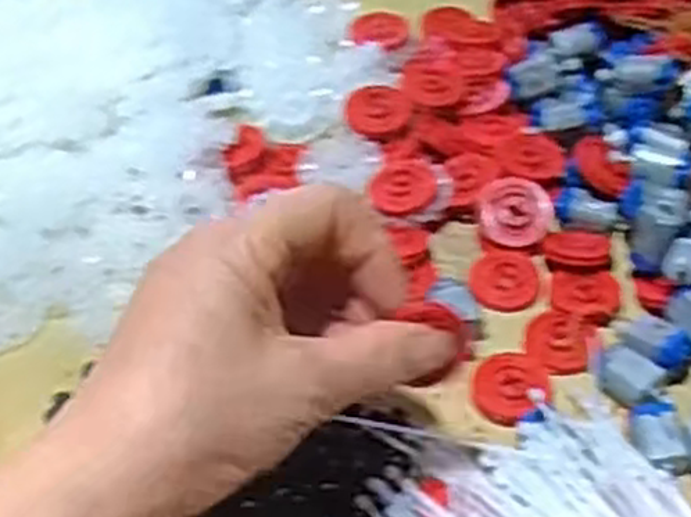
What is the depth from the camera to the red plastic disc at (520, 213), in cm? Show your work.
Edges: (476, 213), (554, 213)
True size parallel to the image plane ≈ 3.5 cm
Apparent size = 554 - 476 = 78 px
Focal length ≈ 1060 px
Depth = focal length * true size / apparent size = 1060 * 3.5 / 78 = 47.6 cm
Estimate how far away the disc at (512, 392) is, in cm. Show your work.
Edges: (470, 389), (551, 389)
True size parallel to the image plane ≈ 3.3 cm
Apparent size = 551 - 470 = 81 px
Depth = focal length * true size / apparent size = 1060 * 3.3 / 81 = 43.2 cm
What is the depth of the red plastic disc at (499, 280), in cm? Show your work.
Edges: (467, 281), (540, 281)
True size parallel to the image plane ≈ 3.2 cm
Apparent size = 540 - 467 = 73 px
Depth = focal length * true size / apparent size = 1060 * 3.2 / 73 = 46.5 cm
